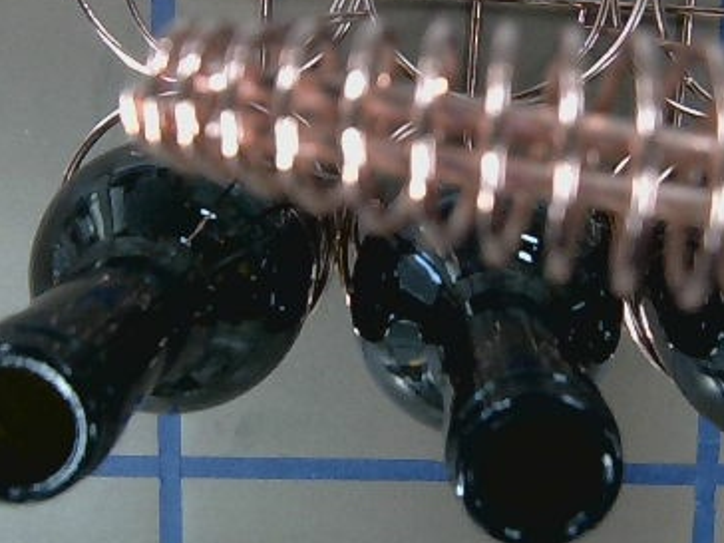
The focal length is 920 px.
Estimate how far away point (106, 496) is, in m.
0.407
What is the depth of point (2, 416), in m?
0.141
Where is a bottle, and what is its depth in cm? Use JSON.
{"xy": [178, 283], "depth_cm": 18.6}
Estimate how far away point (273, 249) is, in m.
0.223
